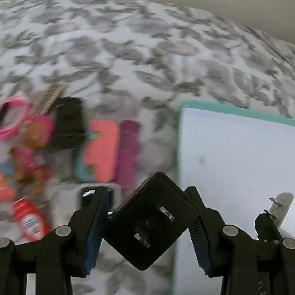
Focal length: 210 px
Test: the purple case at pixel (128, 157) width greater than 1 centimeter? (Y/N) Y.
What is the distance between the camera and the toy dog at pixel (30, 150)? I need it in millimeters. 198
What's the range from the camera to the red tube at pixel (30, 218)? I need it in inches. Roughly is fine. 7
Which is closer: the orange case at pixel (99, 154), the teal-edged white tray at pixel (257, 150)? orange case
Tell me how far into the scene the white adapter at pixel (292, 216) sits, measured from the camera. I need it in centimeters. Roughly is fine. 14
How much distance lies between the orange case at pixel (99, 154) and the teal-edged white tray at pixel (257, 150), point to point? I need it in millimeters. 204
